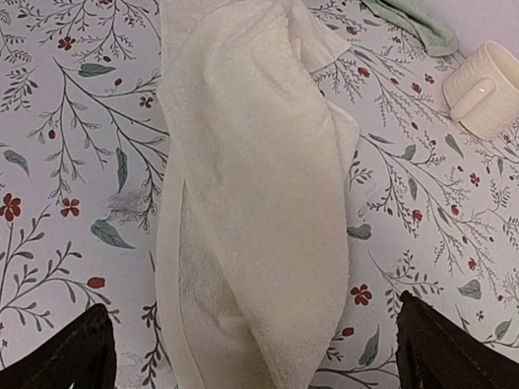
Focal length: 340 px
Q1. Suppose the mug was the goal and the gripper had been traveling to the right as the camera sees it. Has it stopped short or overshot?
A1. stopped short

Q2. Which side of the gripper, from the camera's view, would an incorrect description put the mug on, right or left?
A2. left

